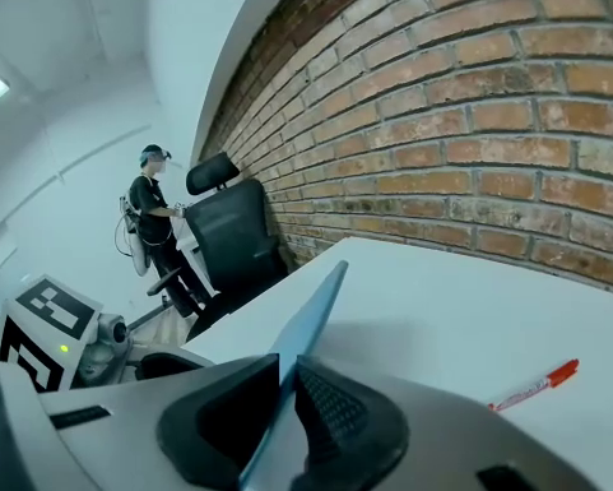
Depth check: is pixel column 161, row 283 in front of pixel column 380, row 260 from the camera's point of view? Reply YES or NO.
=> NO
What's the range from the camera to pixel column 252, row 327? A rough figure will do.
=> 12 inches
Could you estimate how far pixel column 374, row 207 is from the camera? A rough figure will do.
=> 21 inches
Can you tell how far pixel column 340, row 171 is from the camera? A rough figure will do.
=> 23 inches
please estimate depth for pixel column 176, row 286
A rough figure will do.
=> 33 inches
Would pixel column 172, row 171 be more than 40 inches from the camera in this shot? Reply YES or NO.
=> YES
